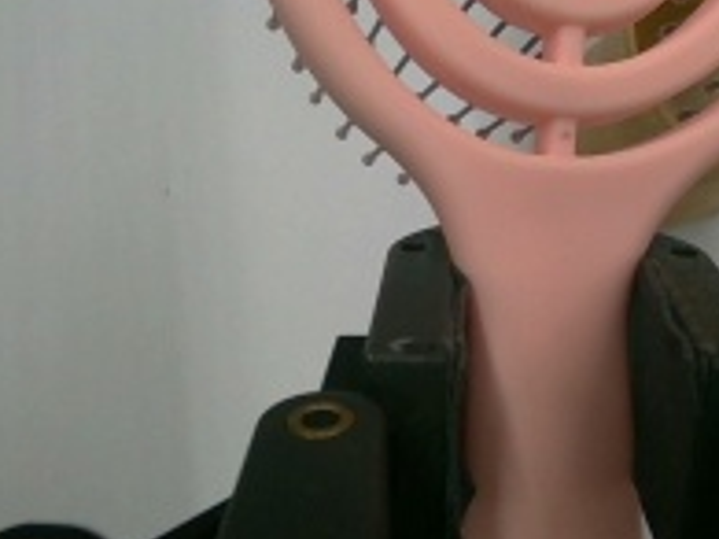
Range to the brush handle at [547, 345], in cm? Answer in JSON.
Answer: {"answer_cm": 8.4}
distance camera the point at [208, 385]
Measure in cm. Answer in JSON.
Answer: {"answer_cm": 26.5}
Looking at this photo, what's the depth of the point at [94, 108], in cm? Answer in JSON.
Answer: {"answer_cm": 28.3}
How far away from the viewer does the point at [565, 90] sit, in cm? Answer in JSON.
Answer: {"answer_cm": 7.9}
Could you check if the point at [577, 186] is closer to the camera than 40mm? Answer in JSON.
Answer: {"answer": false}
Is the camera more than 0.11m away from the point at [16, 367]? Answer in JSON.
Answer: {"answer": true}
